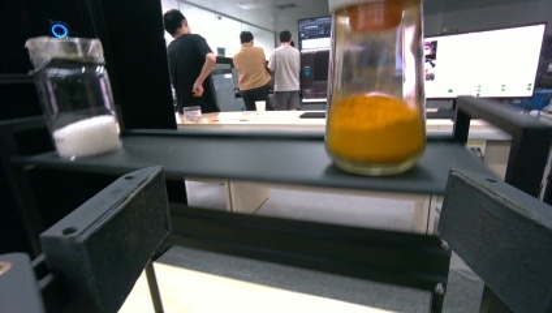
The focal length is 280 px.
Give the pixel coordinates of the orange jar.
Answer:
(375, 111)

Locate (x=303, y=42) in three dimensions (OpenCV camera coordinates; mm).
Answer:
(396, -1607, 3979)

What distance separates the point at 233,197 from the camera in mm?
1826

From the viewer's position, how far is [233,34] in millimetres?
5204

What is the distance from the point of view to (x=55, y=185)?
120.6cm

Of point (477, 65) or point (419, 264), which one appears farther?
point (477, 65)

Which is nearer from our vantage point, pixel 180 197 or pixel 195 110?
pixel 180 197

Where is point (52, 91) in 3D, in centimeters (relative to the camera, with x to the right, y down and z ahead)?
(-18.3, -5.3, 23.0)

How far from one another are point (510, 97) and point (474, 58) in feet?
0.928

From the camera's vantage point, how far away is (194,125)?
167.3 cm

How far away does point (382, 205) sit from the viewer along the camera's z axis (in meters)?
2.067

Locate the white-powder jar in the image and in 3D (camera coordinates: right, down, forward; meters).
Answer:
(76, 98), at (-0.166, -0.048, 0.234)

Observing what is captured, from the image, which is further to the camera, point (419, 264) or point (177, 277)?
point (177, 277)

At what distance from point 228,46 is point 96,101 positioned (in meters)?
5.383

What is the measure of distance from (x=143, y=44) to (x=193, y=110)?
632 mm

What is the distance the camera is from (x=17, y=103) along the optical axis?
1.055 m

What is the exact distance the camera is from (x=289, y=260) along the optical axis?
0.959 ft

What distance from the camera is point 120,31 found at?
123.2 centimetres

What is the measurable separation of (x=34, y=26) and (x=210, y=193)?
64.55 inches
